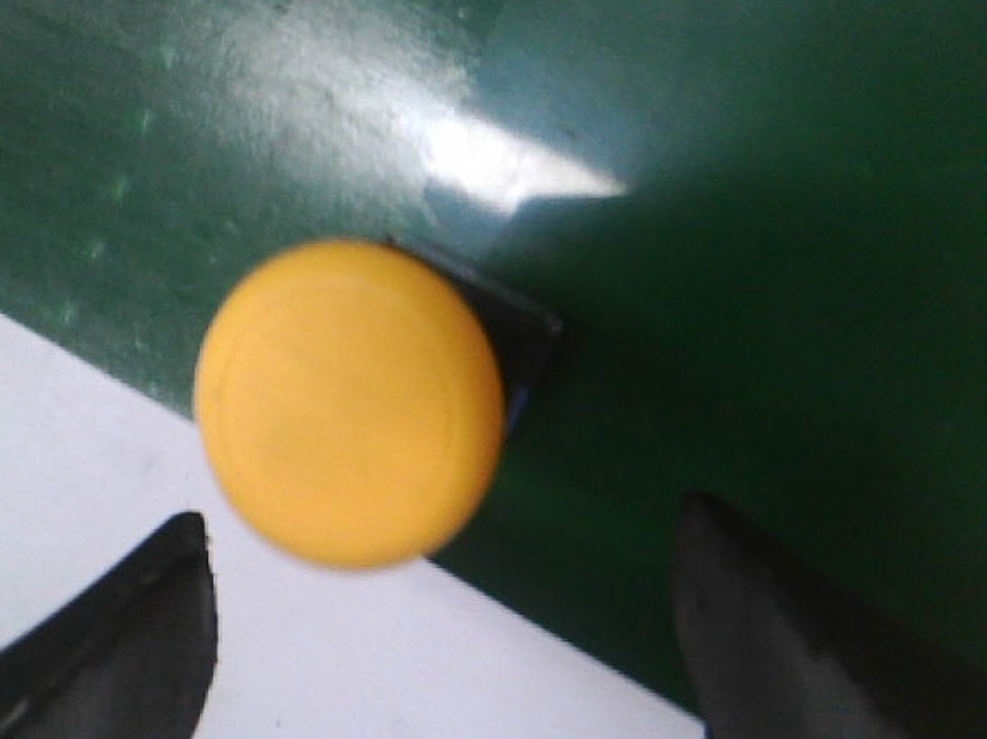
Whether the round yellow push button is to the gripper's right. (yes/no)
no
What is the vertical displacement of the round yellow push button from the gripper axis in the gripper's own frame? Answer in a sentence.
For the arm to point straight at the round yellow push button, its up/down shift in the gripper's own frame is 2.4 cm up.
